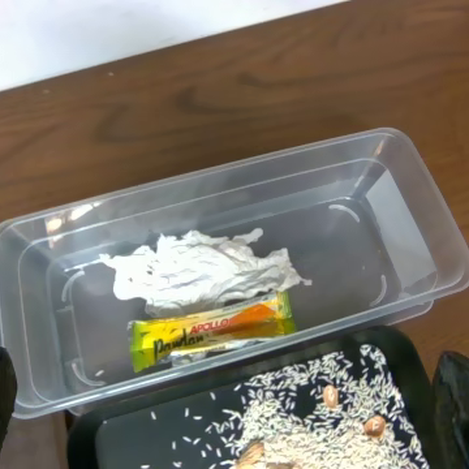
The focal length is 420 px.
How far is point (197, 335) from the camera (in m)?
0.34
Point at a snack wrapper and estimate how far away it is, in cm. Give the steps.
Location: (173, 338)
Opposite edges: (130, 347), (289, 309)
Span in pixels = sqrt((289 - 130)^2 + (347 - 309)^2) = 163 px
Actual span ≈ 13.4 cm
Depth = focal length * actual span / span in pixels = 420 * 13.4 / 163 = 34.5 cm
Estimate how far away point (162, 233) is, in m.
0.37
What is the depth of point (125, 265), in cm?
37.2
